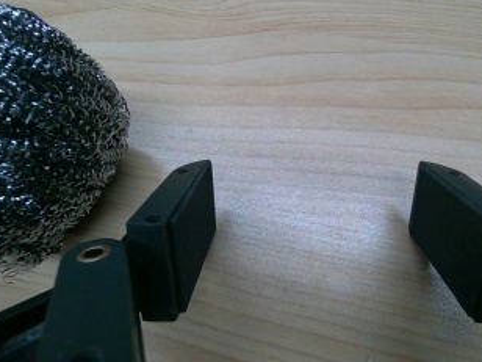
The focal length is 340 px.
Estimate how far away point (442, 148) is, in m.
0.123
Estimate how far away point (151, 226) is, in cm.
6.2
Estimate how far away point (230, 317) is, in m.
0.094
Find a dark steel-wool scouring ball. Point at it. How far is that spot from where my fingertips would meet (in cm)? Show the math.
Where the fingertips would meet: pixel (312, 193), depth ≈ 11.2 cm
Dark steel-wool scouring ball: pixel (43, 115), depth ≈ 7.5 cm
Ahead = object depth - fingertip depth = 7.5 - 11.2 = -3.7 cm
Right of the fingertips ≈ -6.3 cm
Down from the fingertips ≈ -1.9 cm
Distance = sqrt(ahead^2 + right^2 + down^2) = sqrt((-3.7)^2 + (-6.3)^2 + (-1.9)^2) = 7.5 cm
